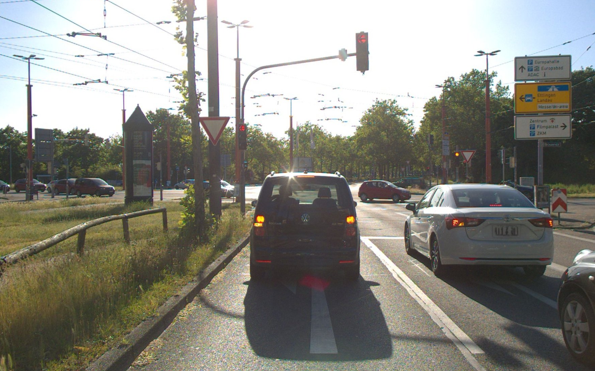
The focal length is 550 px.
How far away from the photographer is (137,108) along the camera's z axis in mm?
30562

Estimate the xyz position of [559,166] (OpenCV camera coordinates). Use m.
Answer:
(33.57, -2.29, 69.23)

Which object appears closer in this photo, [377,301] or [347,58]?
[377,301]

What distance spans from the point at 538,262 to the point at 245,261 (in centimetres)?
511

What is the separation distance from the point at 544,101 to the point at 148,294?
2007cm

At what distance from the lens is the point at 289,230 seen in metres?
8.00

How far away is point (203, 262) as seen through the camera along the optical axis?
30.2 ft

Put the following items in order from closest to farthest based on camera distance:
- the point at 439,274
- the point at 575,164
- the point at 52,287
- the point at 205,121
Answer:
the point at 52,287 → the point at 439,274 → the point at 205,121 → the point at 575,164

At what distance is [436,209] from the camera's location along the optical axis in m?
9.38

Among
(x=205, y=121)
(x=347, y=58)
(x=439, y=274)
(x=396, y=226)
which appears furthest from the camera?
(x=396, y=226)

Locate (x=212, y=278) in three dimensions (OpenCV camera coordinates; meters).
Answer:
(-1.27, 1.33, 8.23)

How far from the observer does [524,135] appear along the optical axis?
874 inches

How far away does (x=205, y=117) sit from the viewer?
14775 millimetres

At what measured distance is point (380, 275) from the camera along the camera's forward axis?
8852 mm

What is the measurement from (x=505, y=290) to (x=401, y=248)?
4.94 m

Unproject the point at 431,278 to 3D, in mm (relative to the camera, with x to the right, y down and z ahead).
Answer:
(2111, 1392, 8536)

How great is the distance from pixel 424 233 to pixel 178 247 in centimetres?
456

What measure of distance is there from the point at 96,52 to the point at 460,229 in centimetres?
1726

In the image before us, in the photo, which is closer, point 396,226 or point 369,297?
point 369,297

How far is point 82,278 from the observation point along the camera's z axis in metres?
6.39

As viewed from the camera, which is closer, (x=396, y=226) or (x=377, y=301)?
(x=377, y=301)

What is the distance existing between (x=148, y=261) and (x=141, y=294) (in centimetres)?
129

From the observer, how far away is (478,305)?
6.93 m
